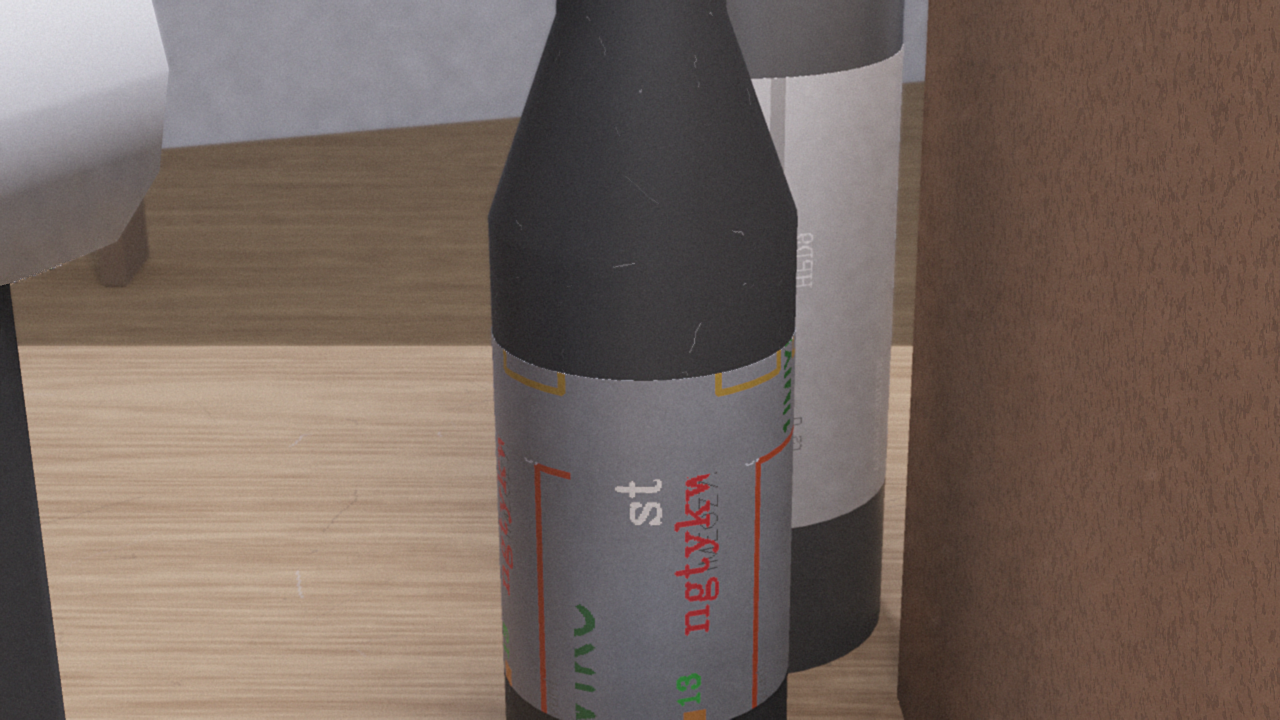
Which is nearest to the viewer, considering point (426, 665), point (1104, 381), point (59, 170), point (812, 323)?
point (59, 170)

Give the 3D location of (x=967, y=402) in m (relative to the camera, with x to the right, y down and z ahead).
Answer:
(0.064, 0.008, 0.394)

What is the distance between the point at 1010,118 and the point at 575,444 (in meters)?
0.100

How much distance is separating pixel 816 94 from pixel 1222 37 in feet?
0.687

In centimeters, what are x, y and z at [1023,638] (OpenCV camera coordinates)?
(6.7, 4.8, 35.0)

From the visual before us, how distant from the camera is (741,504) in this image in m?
0.387

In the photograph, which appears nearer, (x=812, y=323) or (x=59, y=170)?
(x=59, y=170)

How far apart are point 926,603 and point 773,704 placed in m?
0.050

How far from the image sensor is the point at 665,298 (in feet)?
1.197

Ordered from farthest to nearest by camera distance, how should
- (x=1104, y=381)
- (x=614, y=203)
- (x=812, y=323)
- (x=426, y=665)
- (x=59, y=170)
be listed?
(x=426, y=665)
(x=812, y=323)
(x=614, y=203)
(x=1104, y=381)
(x=59, y=170)

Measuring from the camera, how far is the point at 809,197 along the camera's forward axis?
453mm

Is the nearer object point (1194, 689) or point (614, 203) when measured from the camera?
point (1194, 689)

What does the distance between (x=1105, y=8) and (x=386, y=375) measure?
0.427 metres

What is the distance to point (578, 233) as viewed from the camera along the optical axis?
364mm

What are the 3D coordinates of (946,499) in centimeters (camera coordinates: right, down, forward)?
(6.4, 2.9, 41.8)

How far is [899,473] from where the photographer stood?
0.607 m

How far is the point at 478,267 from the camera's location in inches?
126.57

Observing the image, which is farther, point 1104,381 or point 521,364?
point 521,364

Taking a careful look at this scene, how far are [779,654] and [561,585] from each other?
0.051m

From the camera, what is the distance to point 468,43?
13.167 ft

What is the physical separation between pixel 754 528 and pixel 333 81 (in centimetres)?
366.3

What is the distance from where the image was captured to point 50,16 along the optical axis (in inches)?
9.52

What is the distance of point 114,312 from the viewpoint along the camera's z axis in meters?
3.032
